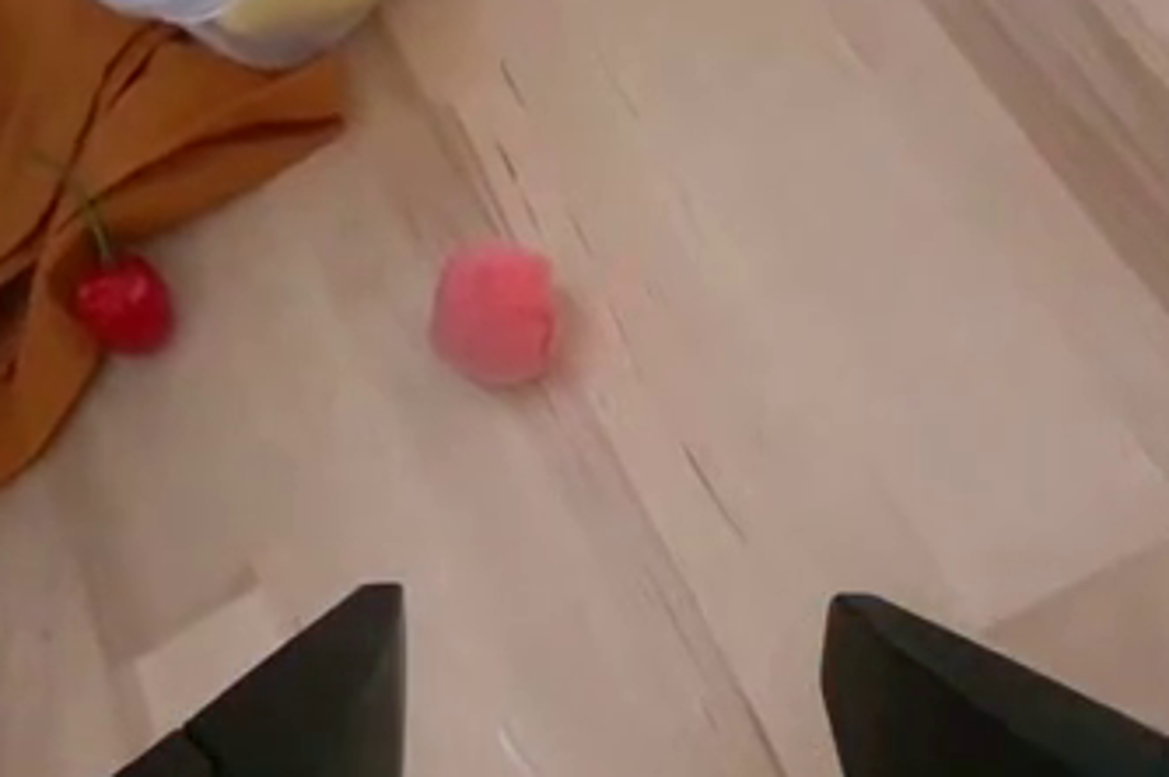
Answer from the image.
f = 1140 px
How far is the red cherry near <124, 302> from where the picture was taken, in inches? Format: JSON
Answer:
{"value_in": 11.4}
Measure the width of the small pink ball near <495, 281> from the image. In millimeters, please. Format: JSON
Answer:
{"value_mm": 28}
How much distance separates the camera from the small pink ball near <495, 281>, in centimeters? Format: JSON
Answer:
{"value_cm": 25.1}
